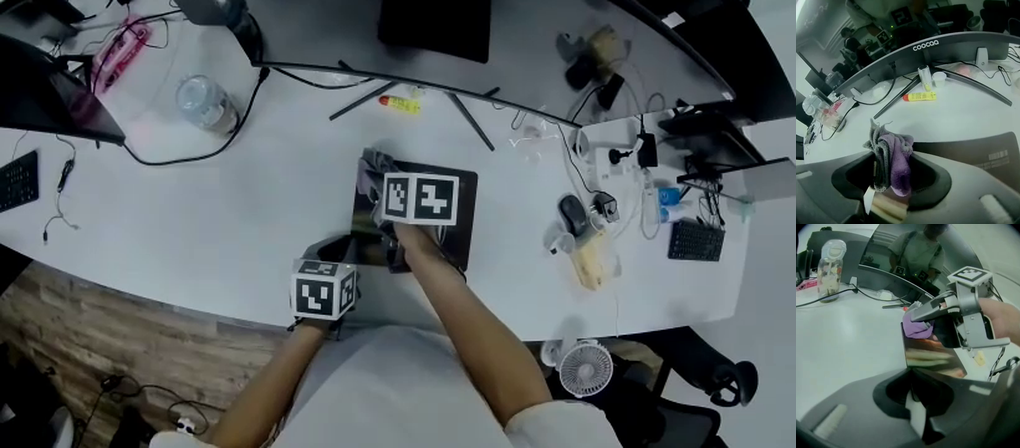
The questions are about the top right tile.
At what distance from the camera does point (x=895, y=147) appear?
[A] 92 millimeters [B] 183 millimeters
[A] 92 millimeters
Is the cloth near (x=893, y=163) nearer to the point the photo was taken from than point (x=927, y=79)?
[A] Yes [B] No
[A] Yes
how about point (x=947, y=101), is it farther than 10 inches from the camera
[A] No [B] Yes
[A] No
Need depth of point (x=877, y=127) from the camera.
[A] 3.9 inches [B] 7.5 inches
[A] 3.9 inches
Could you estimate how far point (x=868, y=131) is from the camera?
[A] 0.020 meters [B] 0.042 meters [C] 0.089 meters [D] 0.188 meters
[D] 0.188 meters
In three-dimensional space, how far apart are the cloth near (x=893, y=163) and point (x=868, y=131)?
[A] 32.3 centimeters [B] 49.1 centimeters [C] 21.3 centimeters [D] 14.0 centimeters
[D] 14.0 centimeters
